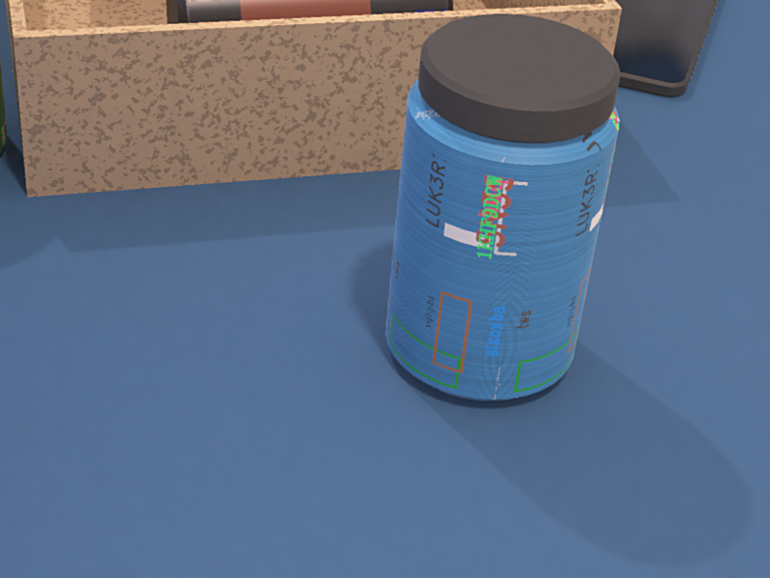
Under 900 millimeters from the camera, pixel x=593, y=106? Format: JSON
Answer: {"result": true}
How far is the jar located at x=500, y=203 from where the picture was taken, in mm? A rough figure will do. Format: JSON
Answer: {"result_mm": 469}
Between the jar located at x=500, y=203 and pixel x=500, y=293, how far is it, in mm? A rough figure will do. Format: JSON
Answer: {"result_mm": 36}
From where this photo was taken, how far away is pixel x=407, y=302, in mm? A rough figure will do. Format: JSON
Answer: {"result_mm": 513}
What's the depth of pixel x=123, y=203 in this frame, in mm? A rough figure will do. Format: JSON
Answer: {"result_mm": 613}
